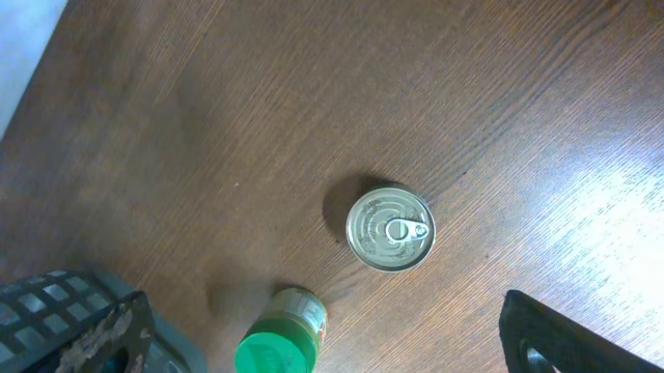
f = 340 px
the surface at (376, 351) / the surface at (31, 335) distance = 31.4cm.
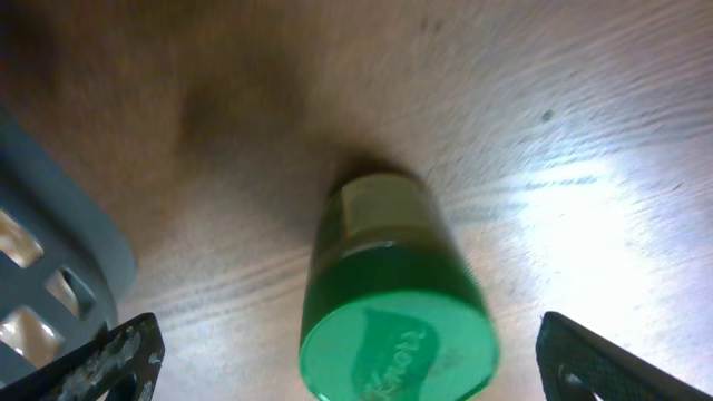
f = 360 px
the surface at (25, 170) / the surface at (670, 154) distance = 30.3cm.
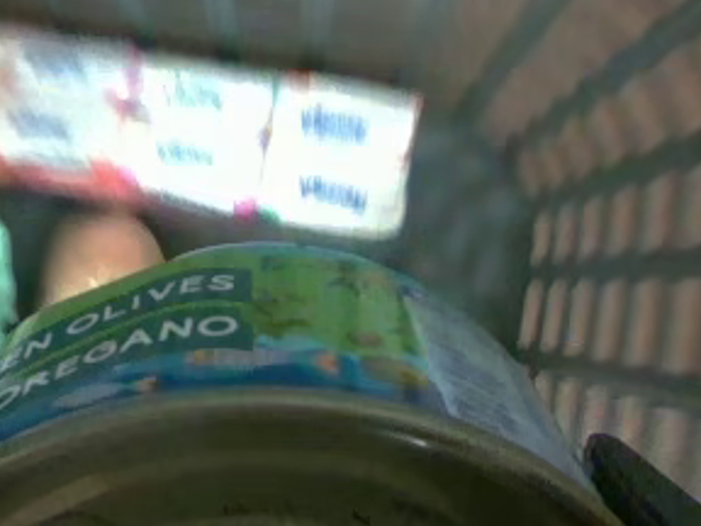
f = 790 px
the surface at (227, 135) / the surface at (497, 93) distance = 10.5cm.
